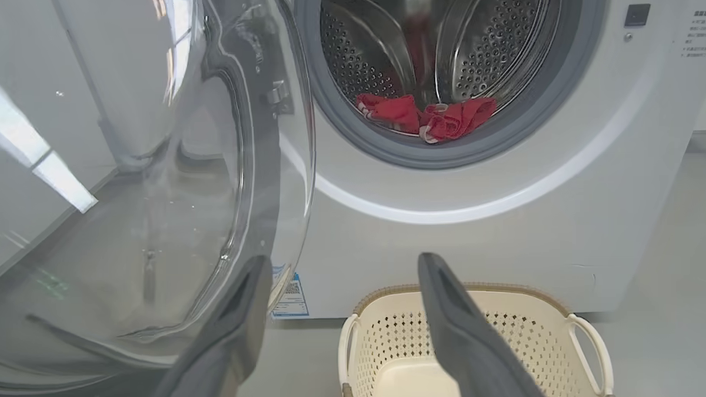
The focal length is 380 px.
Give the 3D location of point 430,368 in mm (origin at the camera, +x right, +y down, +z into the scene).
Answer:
(119, 263, 558)

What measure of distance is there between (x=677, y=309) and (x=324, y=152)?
0.662m

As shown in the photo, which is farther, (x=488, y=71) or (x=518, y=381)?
(x=488, y=71)

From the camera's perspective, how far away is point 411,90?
2.559ft

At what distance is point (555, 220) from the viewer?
19.87 inches

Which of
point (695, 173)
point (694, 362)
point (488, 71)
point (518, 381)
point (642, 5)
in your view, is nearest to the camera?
point (518, 381)

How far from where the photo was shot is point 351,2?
2.416 feet

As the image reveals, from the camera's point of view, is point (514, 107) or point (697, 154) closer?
point (514, 107)

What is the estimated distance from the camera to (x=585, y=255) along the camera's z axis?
53.5 centimetres

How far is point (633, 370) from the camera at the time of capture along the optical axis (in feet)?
1.767

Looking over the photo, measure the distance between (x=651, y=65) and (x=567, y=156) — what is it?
12.4 centimetres

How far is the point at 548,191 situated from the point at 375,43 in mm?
464

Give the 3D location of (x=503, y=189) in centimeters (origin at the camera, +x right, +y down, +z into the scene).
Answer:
(19.9, -1.0, 50.2)

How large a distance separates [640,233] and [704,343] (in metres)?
0.246

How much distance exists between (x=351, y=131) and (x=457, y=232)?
20.3 cm

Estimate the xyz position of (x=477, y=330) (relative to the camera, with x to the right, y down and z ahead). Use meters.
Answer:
(0.025, 0.027, 0.075)

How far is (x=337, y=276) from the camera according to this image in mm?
573

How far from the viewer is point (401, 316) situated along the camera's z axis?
54.0cm

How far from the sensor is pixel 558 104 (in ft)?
1.450

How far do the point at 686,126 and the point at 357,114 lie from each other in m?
0.380

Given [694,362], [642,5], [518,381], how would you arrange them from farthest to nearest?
[694,362] > [642,5] > [518,381]

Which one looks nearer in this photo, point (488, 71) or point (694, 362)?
point (694, 362)

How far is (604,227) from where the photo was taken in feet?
1.669
